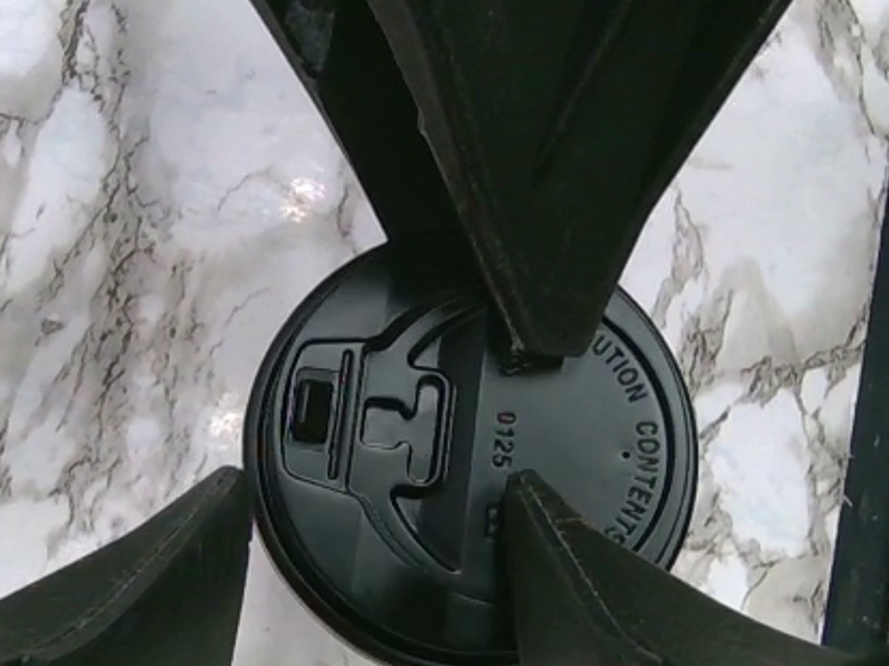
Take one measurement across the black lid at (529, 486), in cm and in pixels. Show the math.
Physical span: about 8.5 cm
Edge pixels: (248, 423), (686, 522)
Span in pixels = sqrt((686 - 248)^2 + (522 - 423)^2) = 449 px
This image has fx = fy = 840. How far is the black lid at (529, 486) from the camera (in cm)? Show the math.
Distance from the camera = focal length * physical span / span in pixels = 840 * 8.5 / 449 = 15.9 cm
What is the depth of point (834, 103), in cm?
33.3
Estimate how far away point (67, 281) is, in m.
0.27
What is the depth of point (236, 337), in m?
0.28
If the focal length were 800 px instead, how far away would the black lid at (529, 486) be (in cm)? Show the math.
Distance from the camera = focal length * physical span / span in pixels = 800 * 8.5 / 449 = 15.1 cm
